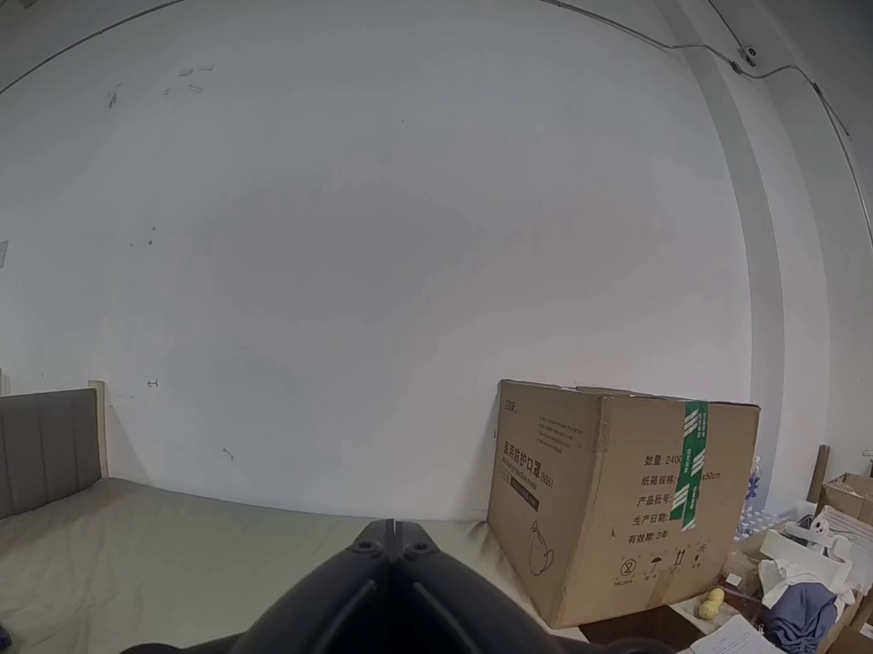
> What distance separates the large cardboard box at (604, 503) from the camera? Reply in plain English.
About 0.557 metres from the camera.
